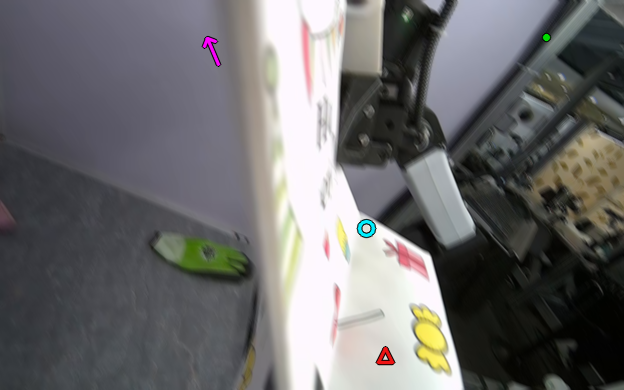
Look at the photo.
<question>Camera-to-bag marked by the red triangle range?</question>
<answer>6 in</answer>
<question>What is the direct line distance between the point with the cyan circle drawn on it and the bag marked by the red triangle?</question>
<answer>4 in</answer>
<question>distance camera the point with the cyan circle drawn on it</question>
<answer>9 in</answer>
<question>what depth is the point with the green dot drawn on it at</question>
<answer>24 in</answer>
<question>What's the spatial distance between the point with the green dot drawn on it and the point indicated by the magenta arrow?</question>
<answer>26 in</answer>
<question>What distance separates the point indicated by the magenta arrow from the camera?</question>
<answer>23 in</answer>
